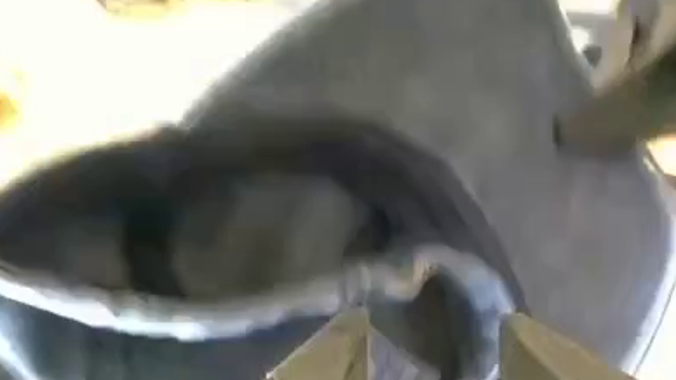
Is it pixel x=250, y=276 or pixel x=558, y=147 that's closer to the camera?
pixel x=250, y=276
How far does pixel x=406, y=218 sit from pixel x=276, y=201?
38mm
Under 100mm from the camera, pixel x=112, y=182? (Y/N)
N
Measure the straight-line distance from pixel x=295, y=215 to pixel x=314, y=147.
19mm
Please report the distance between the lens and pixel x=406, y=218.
165mm
